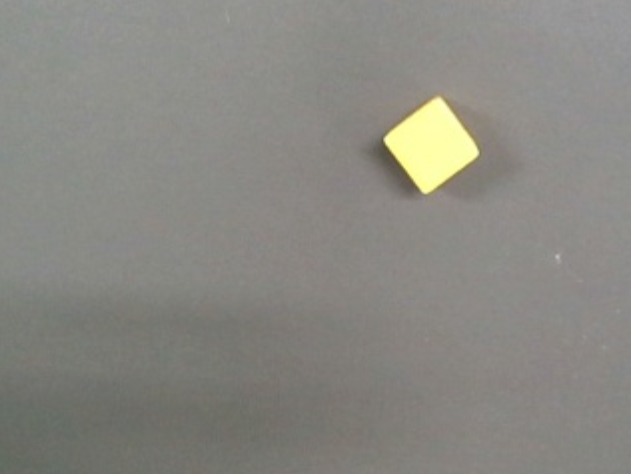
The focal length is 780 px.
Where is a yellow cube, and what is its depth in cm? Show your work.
Position in the image: (428, 143)
Opposite edges: (409, 115), (453, 174)
Size in the image = √((453 - 409)² + (174 - 115)²) = 74 px
Real size ≈ 5.2 cm
Distance from the camera = focal length × real size / size in the image = 780 × 5.2 / 74 = 54.8 cm
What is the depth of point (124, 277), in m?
0.627
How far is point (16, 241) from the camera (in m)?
0.621
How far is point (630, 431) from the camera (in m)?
0.651
